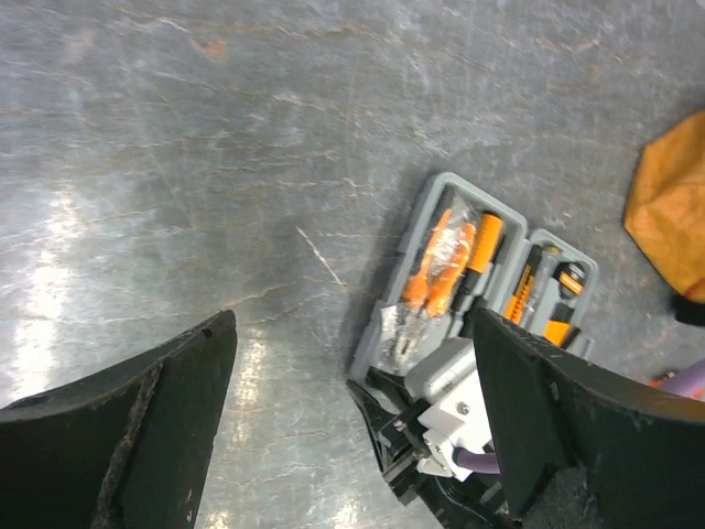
1. Is the spot at 381,60 further away from the camera than the spot at 36,368?
yes
2. please estimate depth for the spot at 445,143
In cm, please. Number only.
38.2
3. Taking the spot at 216,405 as the closer one, how much farther is the spot at 389,511? In cm, please. Number only.
30.6
4. Is the spot at 196,143 more distant from the camera than 45 centimeters?
no
5. Compute the depth of the spot at 459,483 in camera coordinates. In cm, please. Number only.
25.3
6. I want to know how far the spot at 216,405 is from the spot at 389,511. In cm, please. Number only.
37.7
